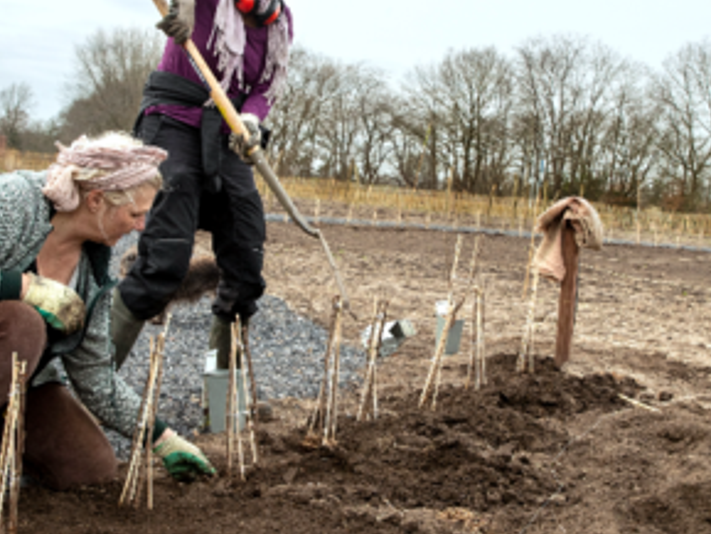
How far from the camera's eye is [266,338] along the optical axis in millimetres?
5477

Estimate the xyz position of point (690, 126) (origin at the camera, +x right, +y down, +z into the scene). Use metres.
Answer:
(12.95, -5.42, 34.03)

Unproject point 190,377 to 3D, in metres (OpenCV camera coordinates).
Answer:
(-0.78, 0.52, 4.30)

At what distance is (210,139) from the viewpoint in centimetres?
317

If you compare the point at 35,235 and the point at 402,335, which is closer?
the point at 35,235

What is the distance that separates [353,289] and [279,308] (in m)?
2.11

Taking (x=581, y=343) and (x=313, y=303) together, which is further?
(x=313, y=303)

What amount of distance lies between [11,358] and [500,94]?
33.1m

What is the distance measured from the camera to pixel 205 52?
10.5ft

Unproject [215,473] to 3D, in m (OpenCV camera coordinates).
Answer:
(-0.41, 0.61, 2.70)

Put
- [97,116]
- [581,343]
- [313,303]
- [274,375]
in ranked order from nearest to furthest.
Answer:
[274,375]
[581,343]
[313,303]
[97,116]

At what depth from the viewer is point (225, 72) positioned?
3227 millimetres

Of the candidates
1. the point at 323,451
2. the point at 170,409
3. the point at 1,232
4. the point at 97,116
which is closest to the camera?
the point at 1,232

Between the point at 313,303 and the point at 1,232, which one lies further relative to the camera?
the point at 313,303

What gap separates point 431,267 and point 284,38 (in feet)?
28.0

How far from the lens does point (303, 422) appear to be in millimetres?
3609

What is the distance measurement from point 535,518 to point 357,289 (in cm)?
619

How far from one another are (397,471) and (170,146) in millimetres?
1362

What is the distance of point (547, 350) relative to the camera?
18.3ft

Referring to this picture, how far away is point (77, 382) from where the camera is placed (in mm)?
2610

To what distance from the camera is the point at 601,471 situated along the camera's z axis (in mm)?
3056

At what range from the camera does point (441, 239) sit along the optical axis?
58.4ft

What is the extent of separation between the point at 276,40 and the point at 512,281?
7571 mm
